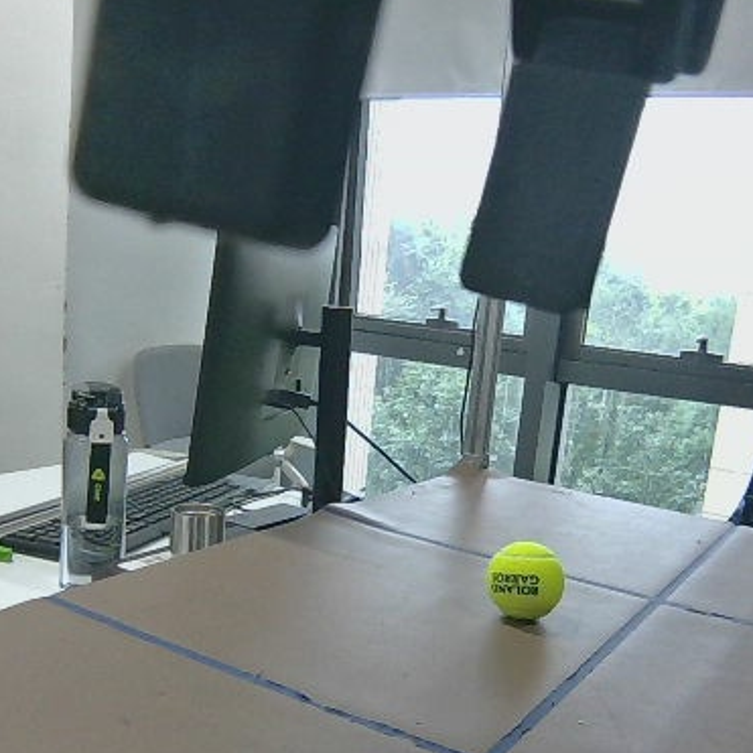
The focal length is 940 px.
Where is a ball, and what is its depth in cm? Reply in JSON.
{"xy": [526, 571], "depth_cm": 79.9}
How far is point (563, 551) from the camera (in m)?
1.052
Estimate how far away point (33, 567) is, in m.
1.123
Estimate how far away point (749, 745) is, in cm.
63.6
